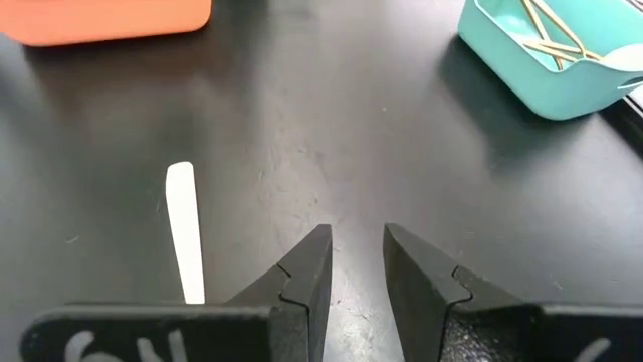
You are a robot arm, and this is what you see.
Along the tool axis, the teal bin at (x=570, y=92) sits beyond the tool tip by 236mm.
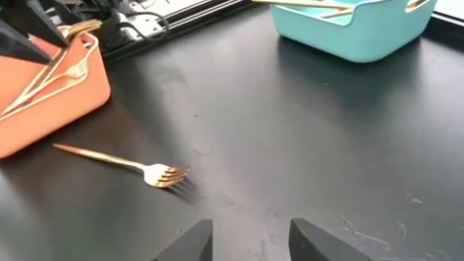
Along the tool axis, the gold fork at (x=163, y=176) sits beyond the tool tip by 211mm.
